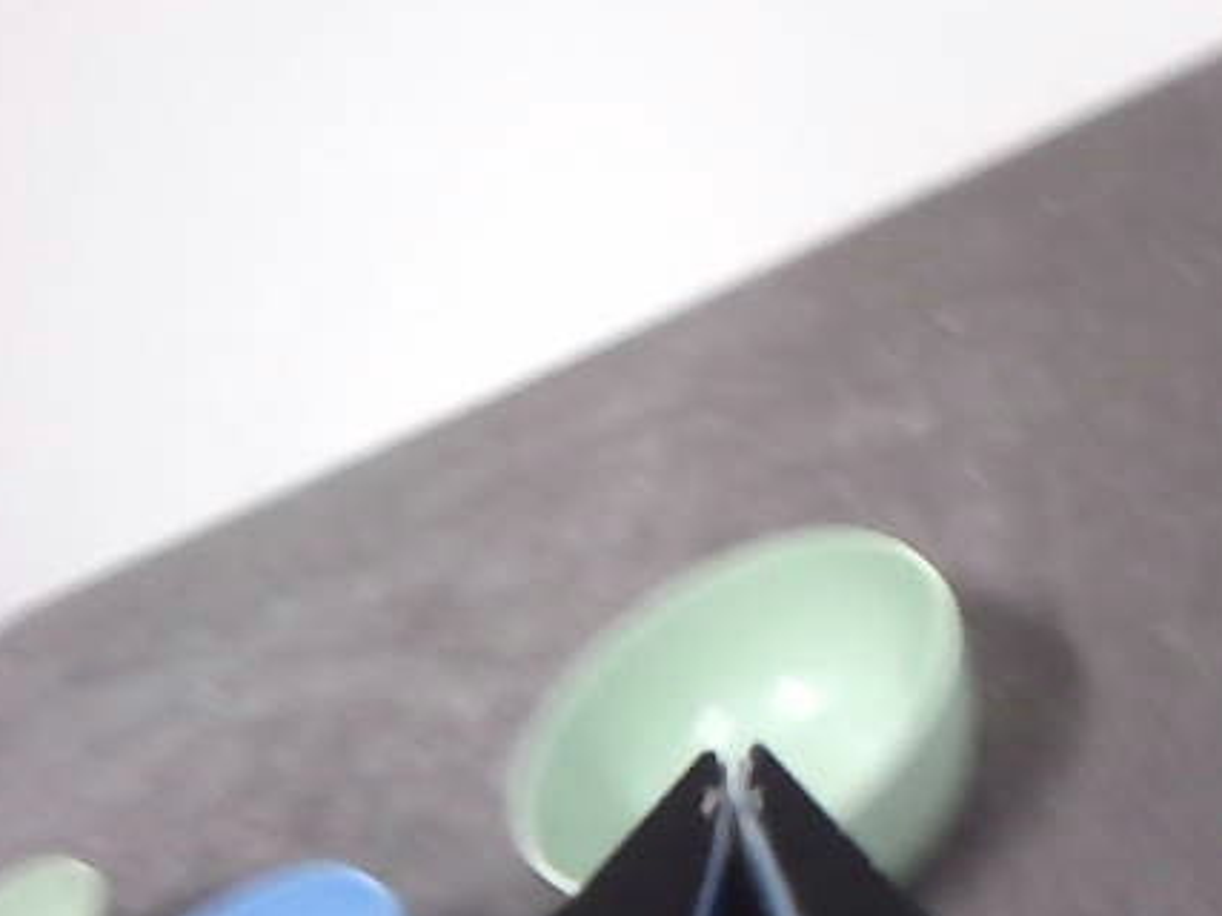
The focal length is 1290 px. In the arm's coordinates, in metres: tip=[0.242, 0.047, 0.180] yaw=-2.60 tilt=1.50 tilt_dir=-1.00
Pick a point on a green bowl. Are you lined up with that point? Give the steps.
Green bowl: pixel (759, 699)
Spot straight below the gripper: below the image
Gap right in the image ≈ -0.055 m
Gap up in the image ≈ 0.244 m
Image right, in the arm's axes = (cos(yaw), sin(yaw)) = (cos(-2.60), sin(-2.60)) = (-0.857, -0.516)
Image up, in the arm's axes = (-sin(yaw), cos(yaw)) = (0.516, -0.857)
Move = gap right × image right + gap up × image up = -0.055 × (-0.857, -0.516) + 0.244 × (0.516, -0.857) = (0.173, -0.181) m
Goal = tip + move = (0.242, 0.047) + (0.173, -0.181) = (0.415, -0.134) m
Distance to move = √(0.173² + (-0.181)²) = 0.250 m
Lined up (within 0.02 m)? 0.250 ≥ 0.02, so no
